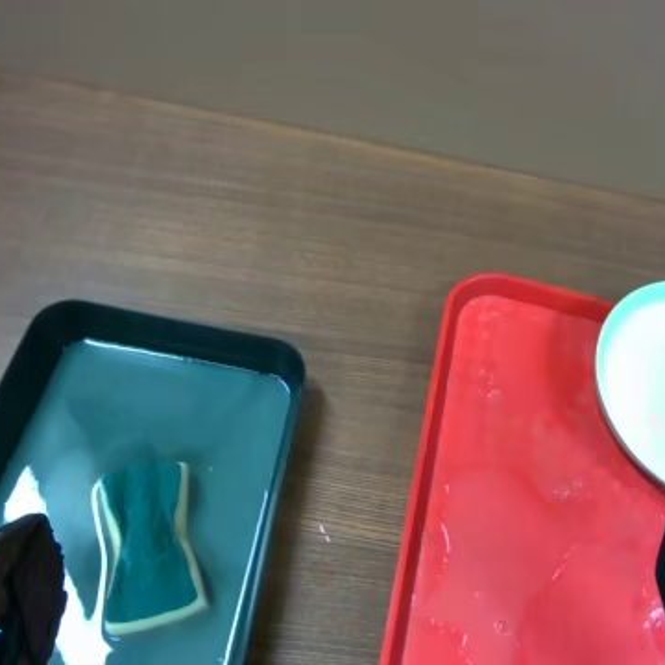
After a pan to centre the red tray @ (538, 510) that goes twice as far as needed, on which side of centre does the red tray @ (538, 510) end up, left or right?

Left.

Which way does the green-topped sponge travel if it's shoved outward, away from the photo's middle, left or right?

Left.

